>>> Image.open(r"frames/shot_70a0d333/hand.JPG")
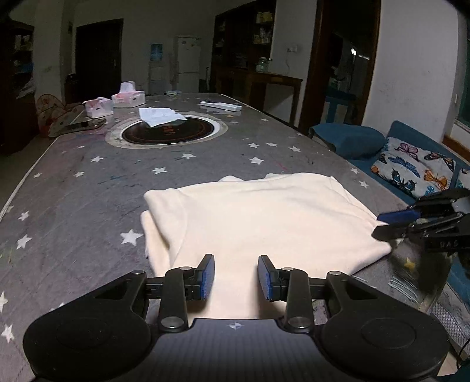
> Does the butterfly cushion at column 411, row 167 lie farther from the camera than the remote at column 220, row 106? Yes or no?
Yes.
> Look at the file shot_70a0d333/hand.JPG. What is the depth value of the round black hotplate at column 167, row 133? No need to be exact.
48 centimetres.
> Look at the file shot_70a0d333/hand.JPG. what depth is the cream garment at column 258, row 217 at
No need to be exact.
21 centimetres.
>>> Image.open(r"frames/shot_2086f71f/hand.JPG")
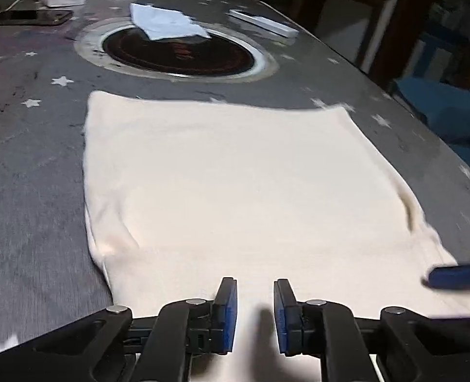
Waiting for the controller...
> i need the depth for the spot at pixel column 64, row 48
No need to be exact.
45 centimetres.
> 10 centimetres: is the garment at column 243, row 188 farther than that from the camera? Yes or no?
Yes.
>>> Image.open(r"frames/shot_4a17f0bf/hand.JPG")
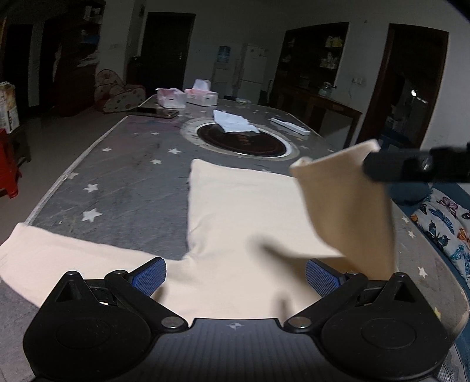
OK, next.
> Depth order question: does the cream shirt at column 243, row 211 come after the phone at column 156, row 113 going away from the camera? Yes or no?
No.
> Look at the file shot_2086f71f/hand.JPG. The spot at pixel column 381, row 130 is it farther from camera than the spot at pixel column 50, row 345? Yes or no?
Yes.
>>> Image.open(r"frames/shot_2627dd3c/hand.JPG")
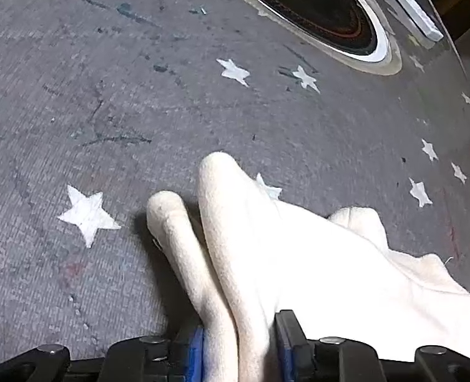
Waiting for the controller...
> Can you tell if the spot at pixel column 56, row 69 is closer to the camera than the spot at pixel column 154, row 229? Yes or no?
No.
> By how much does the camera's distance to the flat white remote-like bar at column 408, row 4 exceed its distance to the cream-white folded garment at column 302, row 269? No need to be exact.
46 centimetres.
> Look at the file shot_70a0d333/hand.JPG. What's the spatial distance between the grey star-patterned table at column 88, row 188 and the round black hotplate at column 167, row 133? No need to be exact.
26 centimetres.
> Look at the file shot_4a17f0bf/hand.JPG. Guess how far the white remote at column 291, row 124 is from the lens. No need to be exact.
75 centimetres.
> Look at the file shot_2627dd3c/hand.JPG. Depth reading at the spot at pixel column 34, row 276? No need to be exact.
15 centimetres.
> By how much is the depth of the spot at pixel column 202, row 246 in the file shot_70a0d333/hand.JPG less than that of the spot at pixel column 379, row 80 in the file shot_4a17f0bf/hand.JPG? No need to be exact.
161 centimetres.
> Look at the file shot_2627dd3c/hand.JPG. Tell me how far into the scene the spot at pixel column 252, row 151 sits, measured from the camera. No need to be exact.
25 centimetres.
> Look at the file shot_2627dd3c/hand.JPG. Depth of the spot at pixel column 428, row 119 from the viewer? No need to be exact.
43 centimetres.
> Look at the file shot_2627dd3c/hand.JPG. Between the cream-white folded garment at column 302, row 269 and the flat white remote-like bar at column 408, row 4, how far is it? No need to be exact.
60 centimetres.
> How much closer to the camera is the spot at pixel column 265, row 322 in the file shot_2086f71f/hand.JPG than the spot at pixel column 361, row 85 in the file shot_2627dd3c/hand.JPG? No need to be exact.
21 centimetres.
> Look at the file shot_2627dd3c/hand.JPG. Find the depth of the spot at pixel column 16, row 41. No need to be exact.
20 centimetres.
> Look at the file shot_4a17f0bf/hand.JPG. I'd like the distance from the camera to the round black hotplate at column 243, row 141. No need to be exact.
54 centimetres.
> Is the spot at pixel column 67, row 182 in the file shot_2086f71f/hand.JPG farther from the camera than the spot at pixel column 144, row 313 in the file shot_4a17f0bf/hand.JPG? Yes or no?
Yes.
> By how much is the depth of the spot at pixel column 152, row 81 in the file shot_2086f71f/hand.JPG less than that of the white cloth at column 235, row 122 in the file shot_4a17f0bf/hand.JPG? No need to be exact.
25 centimetres.
